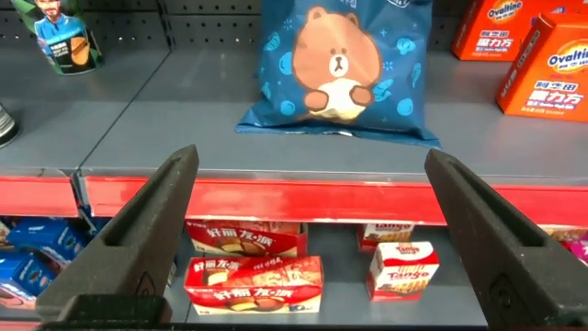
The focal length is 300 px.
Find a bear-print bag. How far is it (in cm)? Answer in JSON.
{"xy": [344, 47], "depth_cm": 29.0}
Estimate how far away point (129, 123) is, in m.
0.347
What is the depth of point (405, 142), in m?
0.326
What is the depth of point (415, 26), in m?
0.294
